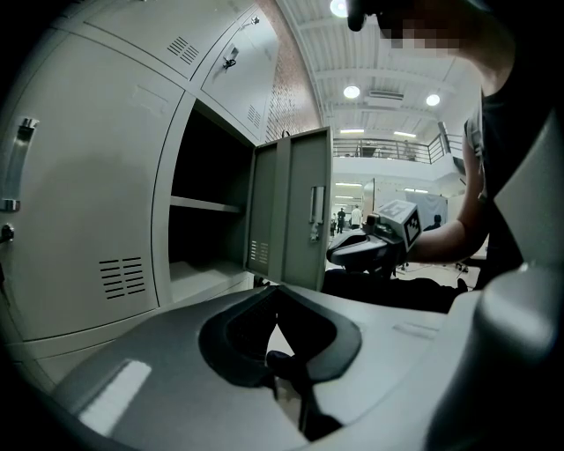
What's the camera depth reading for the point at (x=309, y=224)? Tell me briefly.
About 0.336 meters from the camera.
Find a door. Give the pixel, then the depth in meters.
(x=296, y=211), 0.355 meters
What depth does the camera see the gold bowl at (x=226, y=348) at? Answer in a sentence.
I can't find the gold bowl in this picture.
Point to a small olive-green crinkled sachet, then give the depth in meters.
There isn't a small olive-green crinkled sachet in this view.
